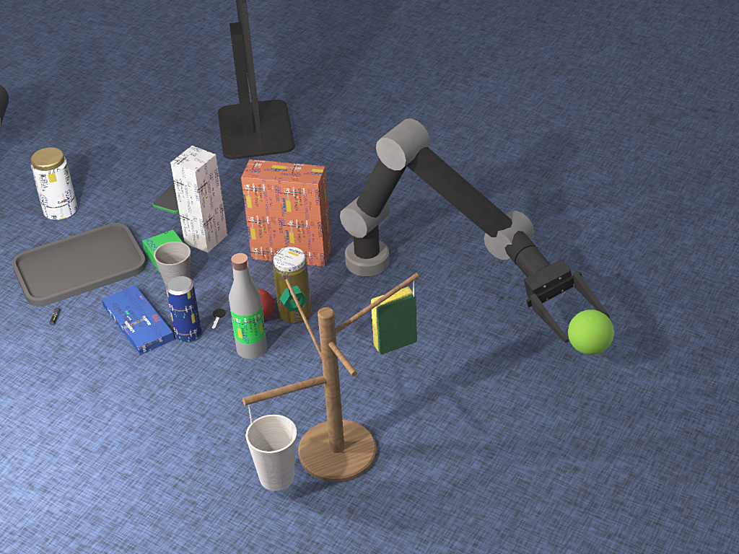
**Question:** Measure how far the can at pixel (183,309) and pixel (263,187) are from each other.
**Answer:** Best guess: 0.30 m.

**Question:** What's the distance from my viewpoint to pixel (263,187)?
**Answer:** Around 2.55 m.

**Question:** The jar at pixel (53,183) vs the nut at pixel (293,304), which is nearer the lens?
**Answer:** The nut is closer.

**Question:** Depth estimate for the can at pixel (183,309), please.
**Answer:** 2.44 m.

**Question:** Is pixel (50,177) nearer to the point the photo was taken from than pixel (581,343)?
**Answer:** No

**Question:** What's the distance from my viewpoint to the cup at pixel (173,260)?
**Answer:** 2.64 m, roughly.

**Question:** what is distance of pixel (559,319) to the camera
**Answer:** The camera is 2.51 m from pixel (559,319).

**Question:** What depth would a depth sensor at the camera report for pixel (9,72)?
**Answer:** Maybe 3.29 m.

